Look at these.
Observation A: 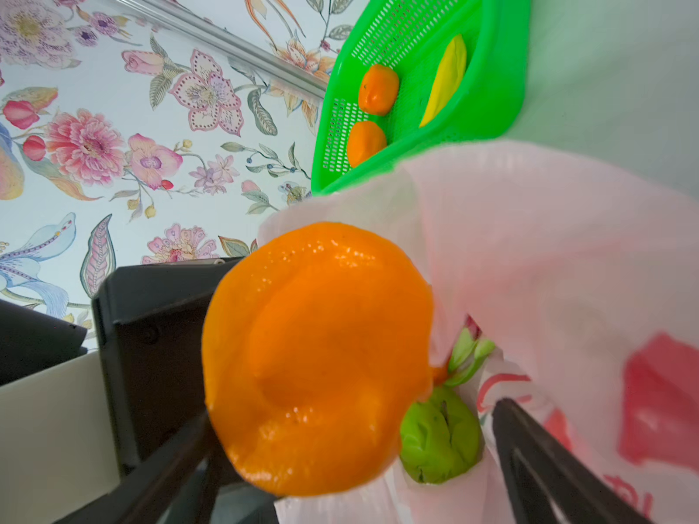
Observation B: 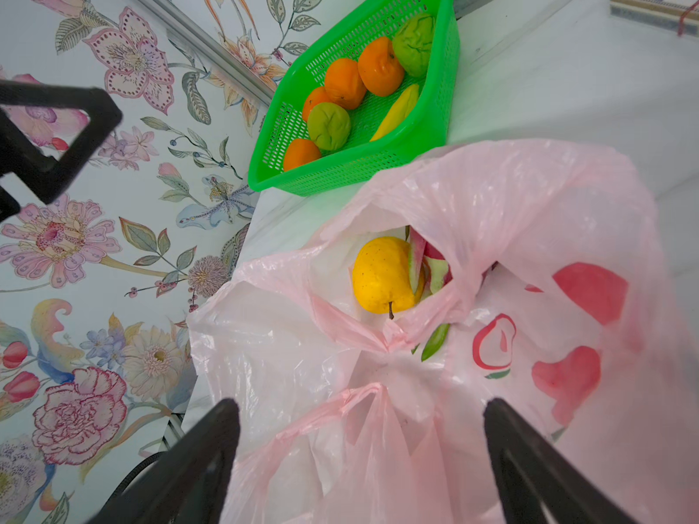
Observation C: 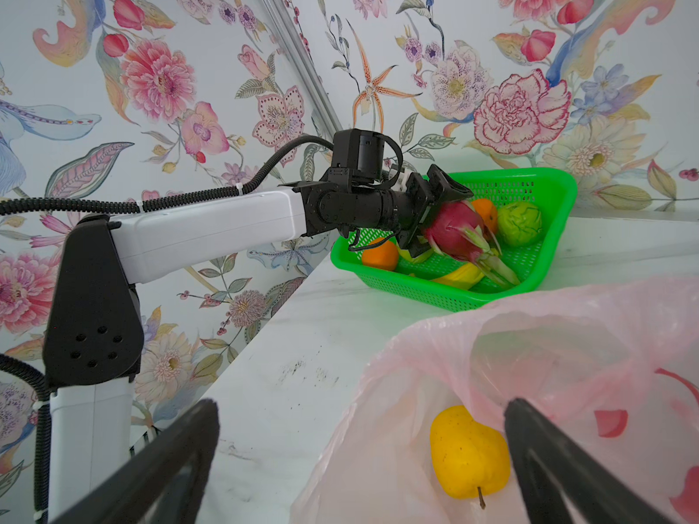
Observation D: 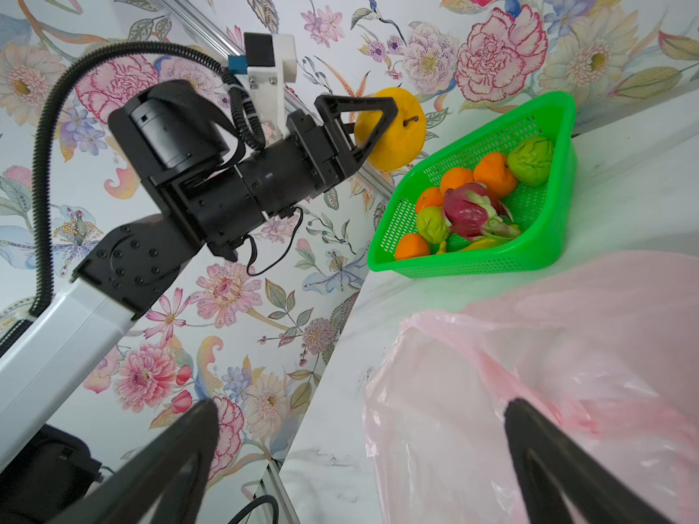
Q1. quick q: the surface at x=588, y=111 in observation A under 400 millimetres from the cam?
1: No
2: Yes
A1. 2: Yes

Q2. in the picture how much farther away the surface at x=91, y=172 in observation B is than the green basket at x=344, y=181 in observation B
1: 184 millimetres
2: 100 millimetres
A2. 2: 100 millimetres

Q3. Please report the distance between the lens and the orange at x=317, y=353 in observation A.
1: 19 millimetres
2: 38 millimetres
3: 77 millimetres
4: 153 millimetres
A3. 3: 77 millimetres

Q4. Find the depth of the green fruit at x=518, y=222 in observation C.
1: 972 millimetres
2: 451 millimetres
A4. 2: 451 millimetres

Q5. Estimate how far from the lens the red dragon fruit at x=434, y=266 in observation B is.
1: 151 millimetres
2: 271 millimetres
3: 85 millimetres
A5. 2: 271 millimetres

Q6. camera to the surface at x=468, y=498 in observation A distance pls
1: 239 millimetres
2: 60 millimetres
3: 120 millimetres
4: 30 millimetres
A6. 1: 239 millimetres

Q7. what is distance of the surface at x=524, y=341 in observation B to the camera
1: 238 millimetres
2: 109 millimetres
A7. 1: 238 millimetres

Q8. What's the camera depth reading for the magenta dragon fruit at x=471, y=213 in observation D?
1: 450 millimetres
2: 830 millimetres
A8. 1: 450 millimetres

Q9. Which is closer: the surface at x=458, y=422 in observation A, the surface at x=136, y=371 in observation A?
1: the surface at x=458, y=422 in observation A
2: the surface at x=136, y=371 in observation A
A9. 2: the surface at x=136, y=371 in observation A

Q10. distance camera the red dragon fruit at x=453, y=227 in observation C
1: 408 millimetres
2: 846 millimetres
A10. 1: 408 millimetres

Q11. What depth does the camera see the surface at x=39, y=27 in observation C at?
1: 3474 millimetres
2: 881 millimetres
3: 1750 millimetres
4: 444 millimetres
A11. 4: 444 millimetres

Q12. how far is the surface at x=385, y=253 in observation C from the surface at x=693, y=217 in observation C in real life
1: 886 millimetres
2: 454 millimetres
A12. 2: 454 millimetres

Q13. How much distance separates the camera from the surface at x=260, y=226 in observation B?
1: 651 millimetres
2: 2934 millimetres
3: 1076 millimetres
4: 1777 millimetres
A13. 1: 651 millimetres

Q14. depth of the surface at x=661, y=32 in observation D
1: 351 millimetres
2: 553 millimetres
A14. 1: 351 millimetres

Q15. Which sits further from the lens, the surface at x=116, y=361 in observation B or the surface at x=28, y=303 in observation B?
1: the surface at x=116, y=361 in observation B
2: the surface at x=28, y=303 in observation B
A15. 1: the surface at x=116, y=361 in observation B

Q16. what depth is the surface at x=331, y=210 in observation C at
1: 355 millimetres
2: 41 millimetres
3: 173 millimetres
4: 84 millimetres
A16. 1: 355 millimetres

